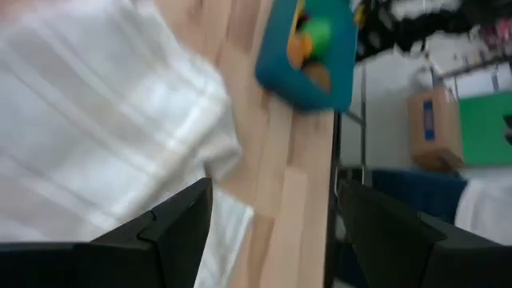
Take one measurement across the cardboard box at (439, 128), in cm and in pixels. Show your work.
True size: about 55.4 cm
Endpoints: (409, 132), (460, 127)
Apparent size = sqrt((460 - 409)^2 + (132 - 127)^2) = 51 px
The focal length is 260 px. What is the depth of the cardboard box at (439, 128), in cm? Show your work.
Depth = focal length * true size / apparent size = 260 * 55.4 / 51 = 282.4 cm
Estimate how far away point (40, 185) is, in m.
0.17
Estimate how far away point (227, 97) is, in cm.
25.7
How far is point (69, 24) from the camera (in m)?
0.19
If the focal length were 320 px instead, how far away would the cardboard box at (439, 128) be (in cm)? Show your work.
Depth = focal length * true size / apparent size = 320 * 55.4 / 51 = 347.6 cm
